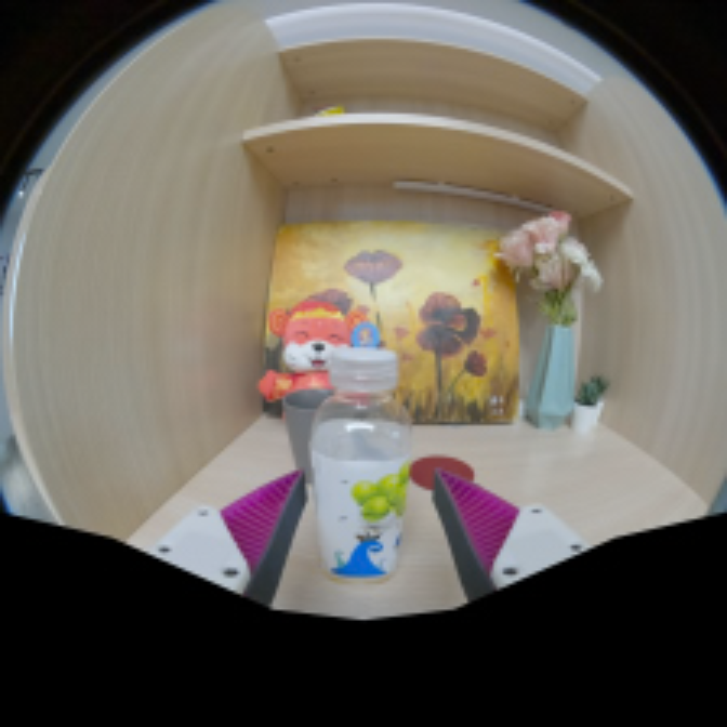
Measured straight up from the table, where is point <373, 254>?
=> 12.7 in
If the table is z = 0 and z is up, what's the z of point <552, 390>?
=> 3.3 in
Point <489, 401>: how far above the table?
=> 2.0 in
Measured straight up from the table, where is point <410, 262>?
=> 12.1 in
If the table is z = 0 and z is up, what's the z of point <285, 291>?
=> 9.8 in
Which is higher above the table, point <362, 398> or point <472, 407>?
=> point <362, 398>
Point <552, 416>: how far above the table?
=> 1.4 in
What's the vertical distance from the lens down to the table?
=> 8.1 in
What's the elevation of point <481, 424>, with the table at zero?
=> 0.0 in
